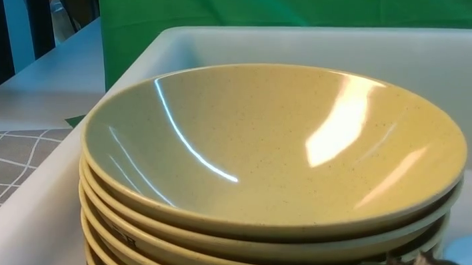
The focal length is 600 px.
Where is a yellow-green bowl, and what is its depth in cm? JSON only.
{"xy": [249, 151], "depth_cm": 45.3}
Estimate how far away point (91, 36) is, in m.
1.243
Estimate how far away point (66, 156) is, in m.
0.404
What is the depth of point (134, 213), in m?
0.312
